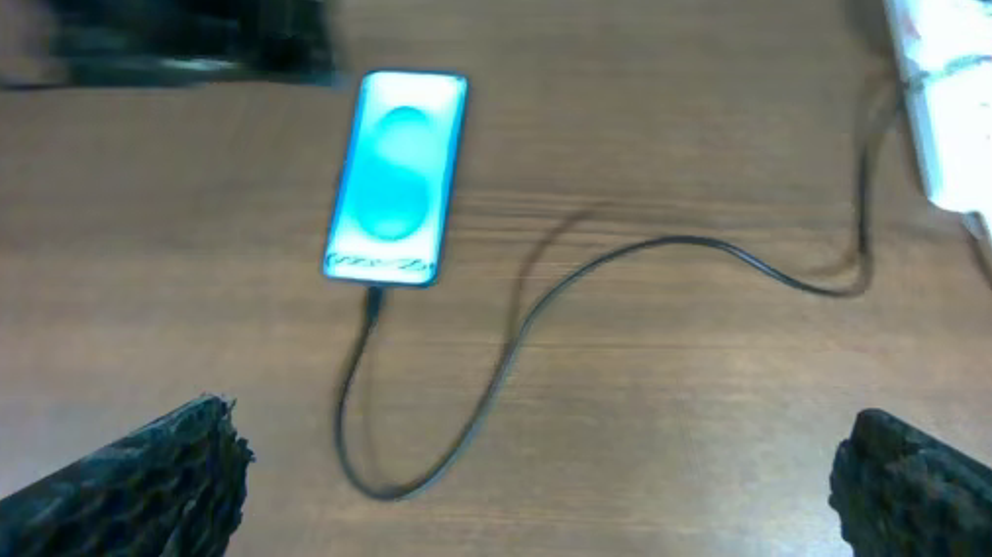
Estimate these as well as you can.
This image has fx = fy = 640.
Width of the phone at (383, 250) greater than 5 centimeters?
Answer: yep
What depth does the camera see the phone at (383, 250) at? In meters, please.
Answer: about 0.428 meters
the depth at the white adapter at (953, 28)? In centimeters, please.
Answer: about 42.9 centimeters
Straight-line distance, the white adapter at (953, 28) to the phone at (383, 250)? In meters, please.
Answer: about 0.415 meters
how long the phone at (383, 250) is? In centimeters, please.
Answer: about 15.6 centimeters
